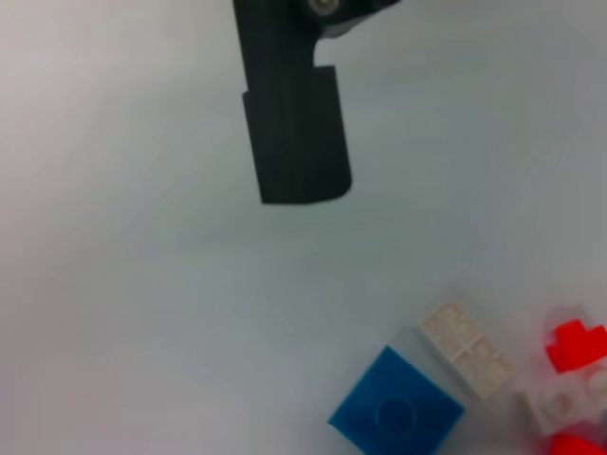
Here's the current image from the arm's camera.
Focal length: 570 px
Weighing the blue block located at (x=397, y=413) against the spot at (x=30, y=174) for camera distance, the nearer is the blue block located at (x=397, y=413).
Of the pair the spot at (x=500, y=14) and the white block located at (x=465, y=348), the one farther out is the spot at (x=500, y=14).
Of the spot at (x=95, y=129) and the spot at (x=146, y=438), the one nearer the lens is the spot at (x=146, y=438).
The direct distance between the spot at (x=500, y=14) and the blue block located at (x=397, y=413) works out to 16.5 centimetres.
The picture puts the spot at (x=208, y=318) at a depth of 20.4 centimetres.
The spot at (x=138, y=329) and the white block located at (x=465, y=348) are 11.3 centimetres apart.
